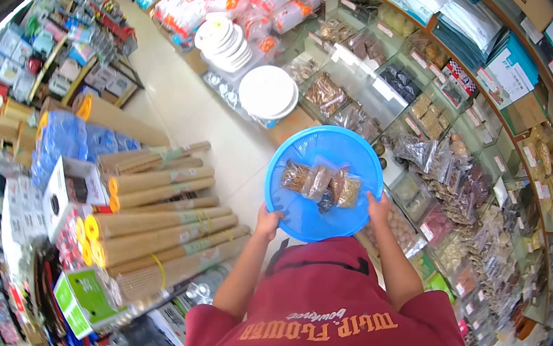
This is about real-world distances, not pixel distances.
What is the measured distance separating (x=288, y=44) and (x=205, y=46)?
439 mm

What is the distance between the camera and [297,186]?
68.3 cm

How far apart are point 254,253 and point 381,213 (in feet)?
1.23

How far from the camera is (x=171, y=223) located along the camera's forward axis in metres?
0.83

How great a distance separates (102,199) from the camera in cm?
77.4

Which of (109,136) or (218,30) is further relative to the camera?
(109,136)

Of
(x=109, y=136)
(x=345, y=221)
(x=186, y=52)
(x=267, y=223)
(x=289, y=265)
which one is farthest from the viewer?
(x=109, y=136)

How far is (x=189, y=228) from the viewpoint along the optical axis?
0.93 metres

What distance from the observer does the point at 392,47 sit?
0.77 metres

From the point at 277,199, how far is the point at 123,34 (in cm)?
347.5

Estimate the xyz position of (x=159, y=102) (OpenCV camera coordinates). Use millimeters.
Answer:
(-1313, -794, 2059)

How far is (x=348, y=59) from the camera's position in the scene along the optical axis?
0.79 metres

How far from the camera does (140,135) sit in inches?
58.88

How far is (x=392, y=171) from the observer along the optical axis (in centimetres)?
88.3

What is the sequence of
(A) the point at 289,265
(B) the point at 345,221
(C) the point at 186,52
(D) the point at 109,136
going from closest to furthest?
1. (A) the point at 289,265
2. (B) the point at 345,221
3. (C) the point at 186,52
4. (D) the point at 109,136

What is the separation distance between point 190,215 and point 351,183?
2.653 feet

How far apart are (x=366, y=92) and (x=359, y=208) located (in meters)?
0.51

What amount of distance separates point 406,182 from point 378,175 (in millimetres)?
314

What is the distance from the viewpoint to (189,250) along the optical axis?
88.3 cm

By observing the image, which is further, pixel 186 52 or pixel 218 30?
pixel 186 52

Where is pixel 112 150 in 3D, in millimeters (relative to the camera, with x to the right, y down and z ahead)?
(-947, -132, 963)

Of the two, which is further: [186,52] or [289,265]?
[186,52]

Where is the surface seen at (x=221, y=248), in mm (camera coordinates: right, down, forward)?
(-303, 421, 1107)
